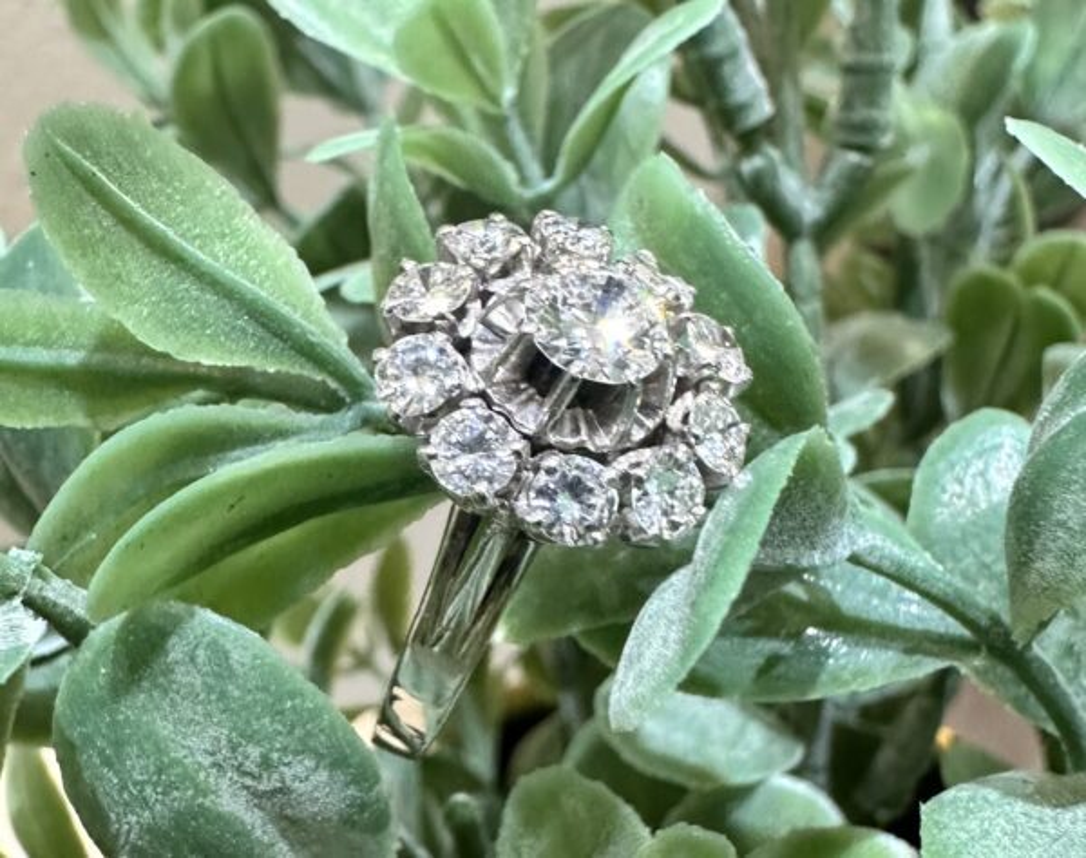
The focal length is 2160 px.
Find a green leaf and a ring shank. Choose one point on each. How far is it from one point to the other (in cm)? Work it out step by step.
Green leaf: at (250, 513), depth ≈ 9.0 cm
Ring shank: at (451, 629), depth ≈ 10.4 cm
Gap in the image plane ≈ 1.0 cm
Depth gap = 10.4 − 9.0 = 1.4 cm
Straight-line distance = √(gap in the image plane² + depth gap²) = √(1.0² + 1.4²) = 1.7 cm
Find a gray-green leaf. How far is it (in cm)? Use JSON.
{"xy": [178, 250], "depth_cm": 9.1}
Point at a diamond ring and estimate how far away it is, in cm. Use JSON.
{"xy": [543, 424], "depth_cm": 9.3}
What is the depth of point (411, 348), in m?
0.092
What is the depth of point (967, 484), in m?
0.106
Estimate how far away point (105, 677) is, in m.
0.090
